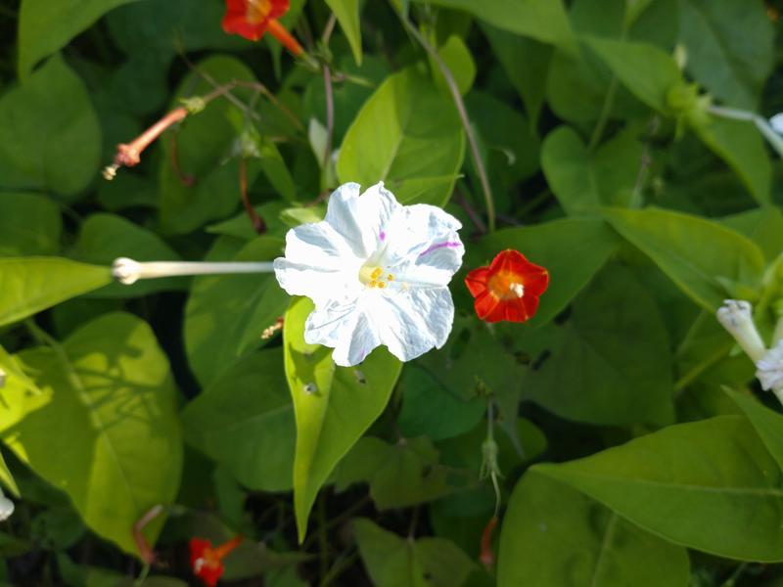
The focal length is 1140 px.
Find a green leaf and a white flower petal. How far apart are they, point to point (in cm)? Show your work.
Green leaf: pixel (328, 404), depth ≈ 26.3 cm
White flower petal: pixel (318, 264), depth ≈ 25.1 cm
Offset in the image plane ≈ 3.2 cm
Depth offset = 26.3 - 25.1 = 1.2 cm
Total distance = √(offset in the image plane² + depth offset²) = √(3.2² + 1.2²) = 3.4 cm
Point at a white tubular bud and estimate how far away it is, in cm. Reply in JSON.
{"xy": [178, 269], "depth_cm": 25.6}
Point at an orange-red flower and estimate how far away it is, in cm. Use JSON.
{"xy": [507, 288], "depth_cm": 27.0}
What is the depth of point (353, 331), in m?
0.252
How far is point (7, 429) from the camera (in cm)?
29.7
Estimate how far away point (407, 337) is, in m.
0.252
